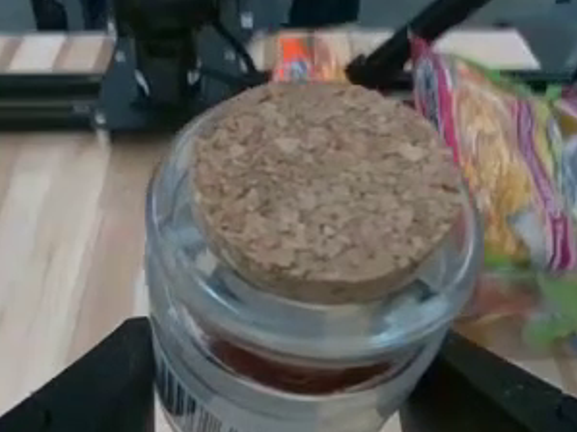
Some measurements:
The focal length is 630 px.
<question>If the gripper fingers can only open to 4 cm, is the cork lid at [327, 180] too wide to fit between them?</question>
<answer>No</answer>
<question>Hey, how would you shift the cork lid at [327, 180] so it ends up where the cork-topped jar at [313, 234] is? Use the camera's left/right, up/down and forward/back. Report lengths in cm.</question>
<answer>Left 0.2 cm, then down 0.6 cm, then back 0.4 cm</answer>
